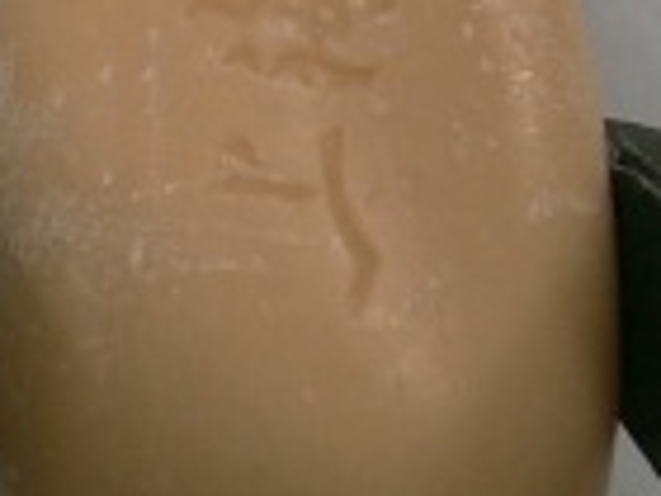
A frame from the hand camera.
the point at (460, 25) distance from viewpoint	84 millimeters.
the point at (16, 87) distance to camera	81 millimeters.
soap (x, y)	(295, 214)
